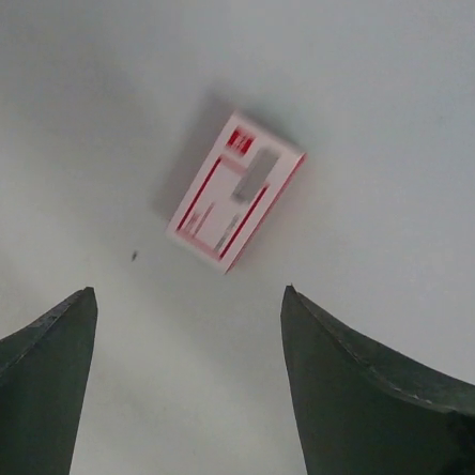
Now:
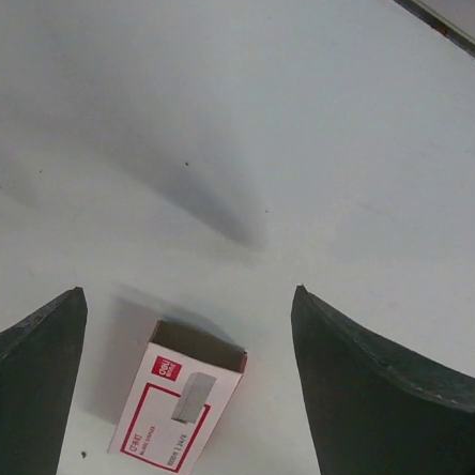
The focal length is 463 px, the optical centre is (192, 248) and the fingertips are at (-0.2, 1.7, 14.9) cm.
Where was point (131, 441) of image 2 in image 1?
[189, 218]
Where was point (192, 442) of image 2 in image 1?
[243, 223]
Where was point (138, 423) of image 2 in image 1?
[200, 198]
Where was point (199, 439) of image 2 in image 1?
[250, 221]
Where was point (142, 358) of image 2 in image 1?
[221, 131]
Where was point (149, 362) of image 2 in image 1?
[226, 134]
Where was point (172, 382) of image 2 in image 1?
[242, 155]
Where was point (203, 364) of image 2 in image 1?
[272, 140]
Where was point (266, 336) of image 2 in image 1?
[325, 139]
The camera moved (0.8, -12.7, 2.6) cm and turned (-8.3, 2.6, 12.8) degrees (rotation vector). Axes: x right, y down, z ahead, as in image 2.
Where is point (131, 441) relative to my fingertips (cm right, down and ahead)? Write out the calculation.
Match in image 1: (189, 218)
Lens distortion: small
Corrected for the turn = (189, 218) rotated by (8.3, -2.6, -12.8) degrees = (154, 154)
Shift in y = 154 - 441 = -287 px
Pixels from centre = 154 - 248 = -94 px
Depth = (focal length * move down - pixels from centre * move ahead) / shift = (463 * (-12.7) - (-94) * 2.6) / (-287) = (-5880.1 - (-244.4)) / (-287) = -5635.7 / (-287) = 19.6 cm
Right of the camera = (x - centre x) * depth / focal length = (131 - 192) * 19.6 / 463 = -2.6 cm
Down from the camera = (y - centre y) * depth / focal length = (441 - 248) * 19.6 / 463 = 8.2 cm
Offset = (right, down, depth) - fingertips = (-2.6, 8.2, 19.6) - (-0.2, 1.7, 14.9) = (-2.4, 6.5, 4.7) cm
Would the fingertips close on that exact spot? no
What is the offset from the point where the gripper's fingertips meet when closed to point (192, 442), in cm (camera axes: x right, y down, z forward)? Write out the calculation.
Match in image 1: (243, 223)
Lens distortion: small
Corrected for the turn = (243, 223) rotated by (8.3, -2.6, -12.8) degrees = (208, 147)
Shift in y = 147 - 442 = -295 px
Pixels from centre = 147 - 248 = -101 px
Depth = (focal length * move down - pixels from centre * move ahead) / shift = (463 * (-12.7) - (-101) * 2.6) / (-295) = (-5880.1 - (-262.6)) / (-295) = -5617.5 / (-295) = 19.0 cm
Right of the camera = (x - centre x) * depth / focal length = (192 - 192) * 19.0 / 463 = 0.0 cm
Down from the camera = (y - centre y) * depth / focal length = (442 - 248) * 19.0 / 463 = 8.0 cm
Offset = (right, down, depth) - fingertips = (0.0, 8.0, 19.0) - (-0.2, 1.7, 14.9) = (0.2, 6.3, 4.1) cm
Would the fingertips close on that exact spot? no
